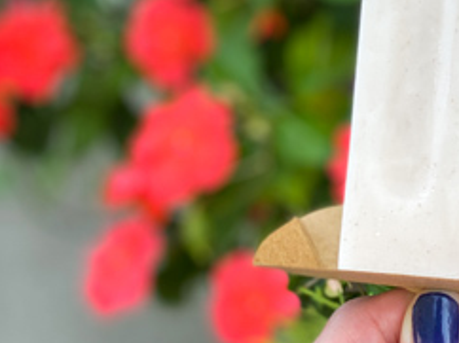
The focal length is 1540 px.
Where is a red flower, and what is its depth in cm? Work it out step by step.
Location: (175, 154)
Edge pixels: (109, 205), (228, 108)
Size in pixels = √((228 − 109)² + (205 − 108)²) = 154 px
Real size ≈ 6.6 cm
Distance = focal length × real size / size in pixels = 1540 × 6.6 / 154 = 66.0 cm
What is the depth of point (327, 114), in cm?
69.4
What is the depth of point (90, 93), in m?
0.795
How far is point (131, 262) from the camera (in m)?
0.688
